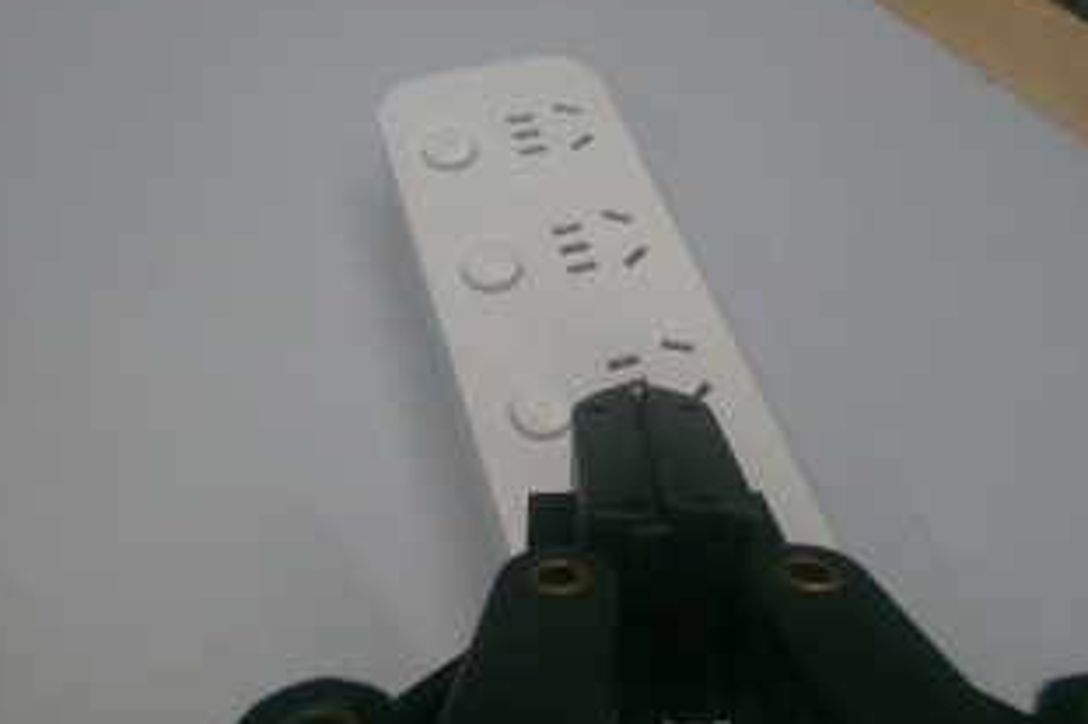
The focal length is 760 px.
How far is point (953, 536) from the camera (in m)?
0.196
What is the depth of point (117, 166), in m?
0.242
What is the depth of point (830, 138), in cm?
26.4
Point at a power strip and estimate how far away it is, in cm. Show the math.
Position in the image: (564, 288)
Endpoints: (458, 394), (699, 273)
Size in pixels = sqrt((699 - 458)^2 + (394 - 273)^2) = 270 px
Real size: about 6.8 cm
Distance = focal length * real size / size in pixels = 760 * 6.8 / 270 = 19.1 cm
